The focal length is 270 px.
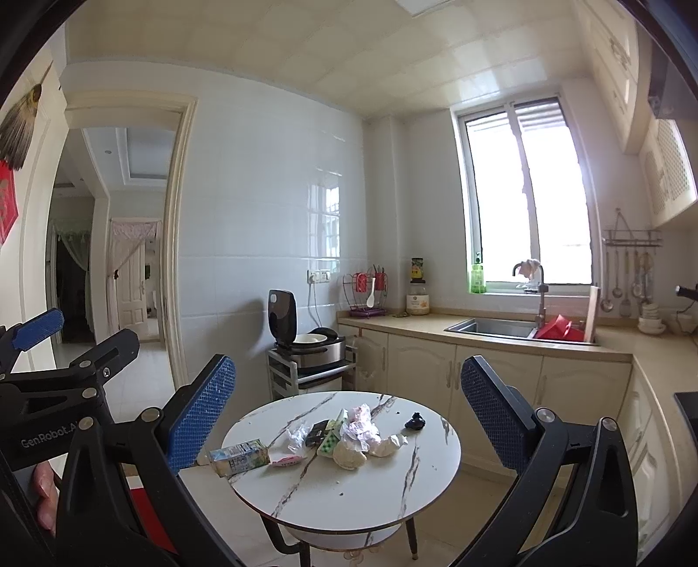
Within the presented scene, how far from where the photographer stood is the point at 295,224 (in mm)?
1570

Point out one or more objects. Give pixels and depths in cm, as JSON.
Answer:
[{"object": "carton", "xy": [239, 456], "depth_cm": 40.5}, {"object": "open rice cooker", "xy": [306, 336], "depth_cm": 145.2}, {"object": "sink", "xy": [489, 327], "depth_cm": 136.0}, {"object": "small dark scrap", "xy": [415, 422], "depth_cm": 57.3}]

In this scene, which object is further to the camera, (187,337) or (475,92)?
(475,92)

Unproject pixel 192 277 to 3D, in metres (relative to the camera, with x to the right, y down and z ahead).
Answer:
(-0.752, -0.019, 1.169)

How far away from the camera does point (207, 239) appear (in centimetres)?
122.2

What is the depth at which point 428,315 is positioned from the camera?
1.752 m

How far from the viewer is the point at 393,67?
1.247m

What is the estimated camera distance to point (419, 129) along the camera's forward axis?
5.971 ft

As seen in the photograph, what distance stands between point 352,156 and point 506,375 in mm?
1767

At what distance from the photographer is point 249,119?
1.335 m

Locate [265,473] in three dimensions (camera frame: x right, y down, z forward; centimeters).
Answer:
(-15.8, 37.6, 41.1)

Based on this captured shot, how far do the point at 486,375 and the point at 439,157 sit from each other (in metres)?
1.989

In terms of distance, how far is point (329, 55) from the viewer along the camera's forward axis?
1.158m

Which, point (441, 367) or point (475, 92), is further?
point (475, 92)

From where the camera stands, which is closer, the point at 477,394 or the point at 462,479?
the point at 477,394

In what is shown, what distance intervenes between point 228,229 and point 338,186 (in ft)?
2.787

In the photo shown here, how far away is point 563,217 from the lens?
1.199m

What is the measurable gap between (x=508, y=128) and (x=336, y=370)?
6.395ft
